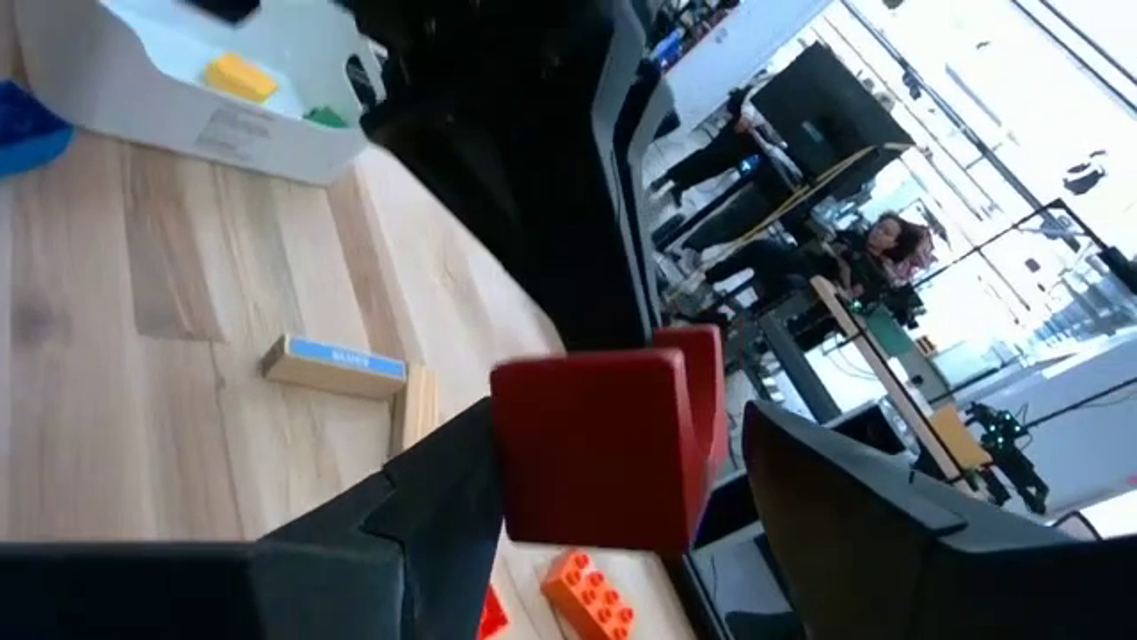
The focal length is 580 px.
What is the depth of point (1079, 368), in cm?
328.9
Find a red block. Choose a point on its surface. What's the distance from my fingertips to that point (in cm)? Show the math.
Where the fingertips would meet: pixel (635, 421), depth ≈ 10.9 cm
Red block: pixel (610, 416), depth ≈ 8.8 cm
Ahead = object depth - fingertip depth = 8.8 - 10.9 = -2.1 cm
Right of the fingertips ≈ -0.6 cm
Down from the fingertips ≈ -0.4 cm
Distance = √(ahead² + right² + down²) = √((-2.1)² + (-0.6)² + (-0.4)²) = 2.2 cm
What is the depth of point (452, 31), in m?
0.110
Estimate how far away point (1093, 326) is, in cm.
327.6
